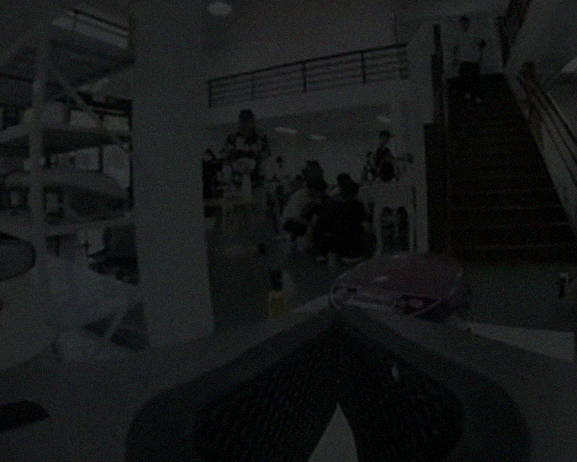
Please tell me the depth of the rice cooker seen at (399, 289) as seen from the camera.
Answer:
Approximately 0.60 metres.
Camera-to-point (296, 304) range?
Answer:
Approximately 2.55 metres.
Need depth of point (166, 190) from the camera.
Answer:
Approximately 1.49 metres.
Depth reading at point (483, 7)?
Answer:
Approximately 5.53 metres.
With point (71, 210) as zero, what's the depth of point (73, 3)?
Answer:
Approximately 0.81 metres.
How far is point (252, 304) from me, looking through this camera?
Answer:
Approximately 2.66 metres.
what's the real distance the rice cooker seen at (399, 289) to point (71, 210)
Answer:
Approximately 1.38 metres.
